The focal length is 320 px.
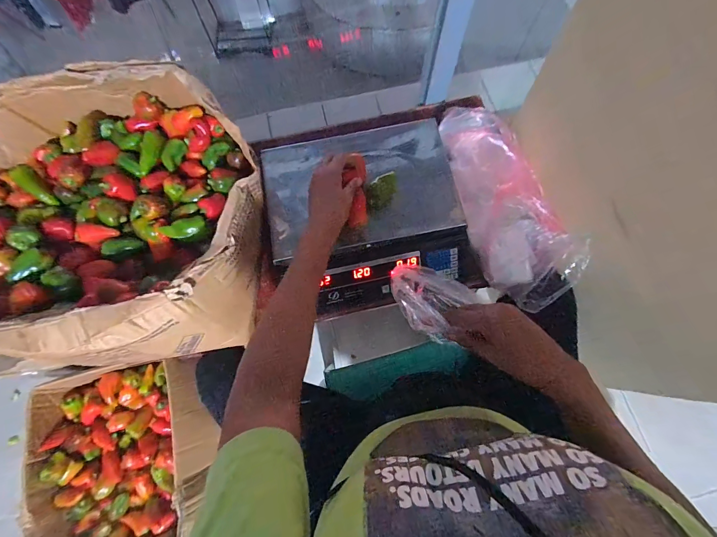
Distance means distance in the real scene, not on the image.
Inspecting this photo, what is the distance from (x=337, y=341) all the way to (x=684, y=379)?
775 mm

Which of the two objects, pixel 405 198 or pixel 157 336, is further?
pixel 405 198

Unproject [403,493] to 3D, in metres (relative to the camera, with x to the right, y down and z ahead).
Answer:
(0.033, 0.166, 0.233)

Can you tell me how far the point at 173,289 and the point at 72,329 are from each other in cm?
13.7

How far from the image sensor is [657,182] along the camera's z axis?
0.424 metres

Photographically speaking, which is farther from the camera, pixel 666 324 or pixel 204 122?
pixel 204 122

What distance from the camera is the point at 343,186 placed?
1.549 ft

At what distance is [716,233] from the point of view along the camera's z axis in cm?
36.9

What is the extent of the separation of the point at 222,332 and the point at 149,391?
53.4 cm

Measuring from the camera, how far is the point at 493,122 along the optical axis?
0.641 m

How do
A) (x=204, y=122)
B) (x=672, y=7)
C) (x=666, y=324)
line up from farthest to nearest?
1. (x=204, y=122)
2. (x=666, y=324)
3. (x=672, y=7)

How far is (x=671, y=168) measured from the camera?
403mm

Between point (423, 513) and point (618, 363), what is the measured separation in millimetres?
501

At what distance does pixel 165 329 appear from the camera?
42.6cm

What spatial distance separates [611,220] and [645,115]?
153mm

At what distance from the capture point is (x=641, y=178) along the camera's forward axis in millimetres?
446

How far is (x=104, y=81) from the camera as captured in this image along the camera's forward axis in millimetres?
499

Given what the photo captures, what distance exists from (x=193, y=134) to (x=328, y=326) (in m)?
0.655

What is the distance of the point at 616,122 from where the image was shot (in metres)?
0.464

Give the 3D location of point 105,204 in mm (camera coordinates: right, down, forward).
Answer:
(-410, -104, 512)

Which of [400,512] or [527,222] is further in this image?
[527,222]

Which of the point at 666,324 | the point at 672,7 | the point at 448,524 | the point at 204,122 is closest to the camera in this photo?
the point at 448,524

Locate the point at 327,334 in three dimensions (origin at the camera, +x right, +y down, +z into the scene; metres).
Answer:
(-0.099, 0.213, 1.011)
